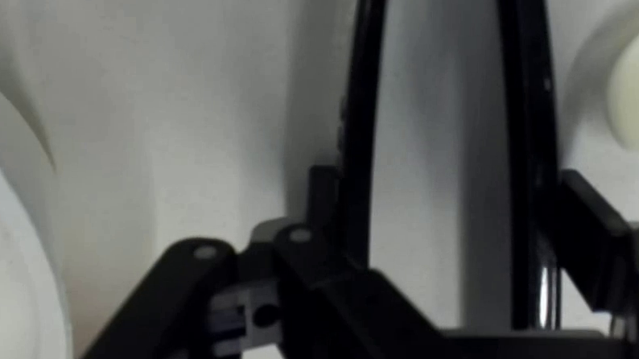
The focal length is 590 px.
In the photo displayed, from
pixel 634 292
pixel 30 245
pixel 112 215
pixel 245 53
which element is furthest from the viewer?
pixel 112 215

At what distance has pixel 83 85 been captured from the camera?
17.1 cm

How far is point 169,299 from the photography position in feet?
0.335

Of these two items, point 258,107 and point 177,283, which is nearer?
point 177,283

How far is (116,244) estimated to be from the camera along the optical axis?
0.194 meters

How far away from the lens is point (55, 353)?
0.143 meters

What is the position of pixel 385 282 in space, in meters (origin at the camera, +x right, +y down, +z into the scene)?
(0.011, 0.017, 0.100)

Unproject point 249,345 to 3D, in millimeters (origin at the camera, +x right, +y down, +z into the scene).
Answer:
(-14, 33, 121)

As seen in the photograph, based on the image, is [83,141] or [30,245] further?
[83,141]

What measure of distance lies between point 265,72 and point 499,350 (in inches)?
3.90

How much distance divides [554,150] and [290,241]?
7.6 centimetres

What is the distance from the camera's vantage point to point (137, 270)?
0.649 ft

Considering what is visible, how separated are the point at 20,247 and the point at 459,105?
113 millimetres

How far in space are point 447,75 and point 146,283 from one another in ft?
0.310

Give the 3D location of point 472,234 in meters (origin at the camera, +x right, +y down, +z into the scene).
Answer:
(0.046, 0.017, 0.178)

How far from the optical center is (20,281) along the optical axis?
0.201m

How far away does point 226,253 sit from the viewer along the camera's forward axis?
0.116 m

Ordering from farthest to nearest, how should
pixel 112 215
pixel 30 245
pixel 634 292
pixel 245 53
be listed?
pixel 112 215 > pixel 245 53 > pixel 30 245 > pixel 634 292

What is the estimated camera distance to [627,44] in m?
0.144

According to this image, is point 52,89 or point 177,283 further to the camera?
point 52,89

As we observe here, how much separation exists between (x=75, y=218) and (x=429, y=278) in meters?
0.114

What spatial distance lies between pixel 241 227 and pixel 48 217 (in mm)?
57

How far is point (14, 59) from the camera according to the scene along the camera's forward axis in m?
0.170
